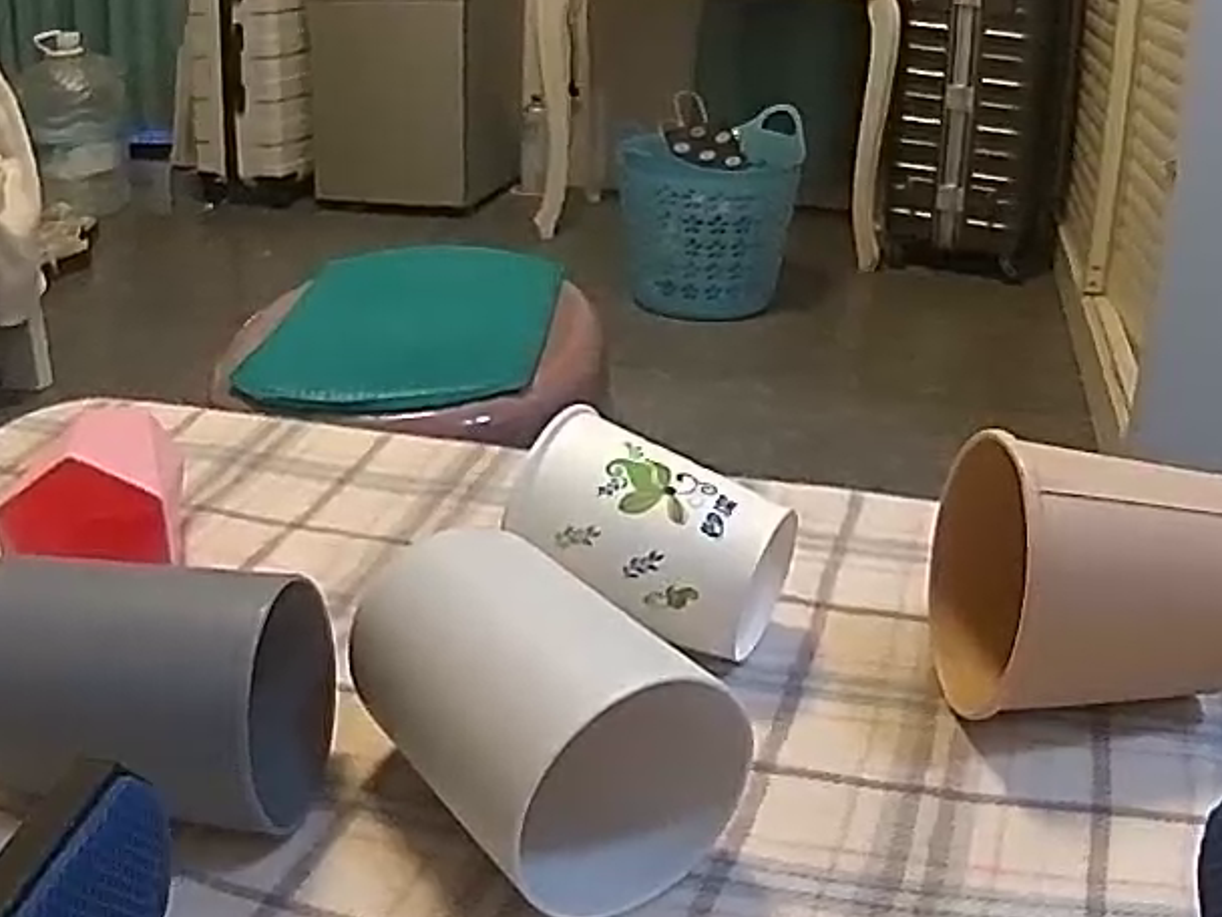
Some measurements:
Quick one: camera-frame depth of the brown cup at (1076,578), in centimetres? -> 33.4 centimetres
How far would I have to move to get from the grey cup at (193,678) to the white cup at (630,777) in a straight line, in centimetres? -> 11.3 centimetres
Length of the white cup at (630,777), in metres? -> 0.114 metres
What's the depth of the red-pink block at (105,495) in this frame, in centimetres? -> 37.7 centimetres
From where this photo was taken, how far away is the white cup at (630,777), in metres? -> 0.311 metres
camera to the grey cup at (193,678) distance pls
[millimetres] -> 283 millimetres
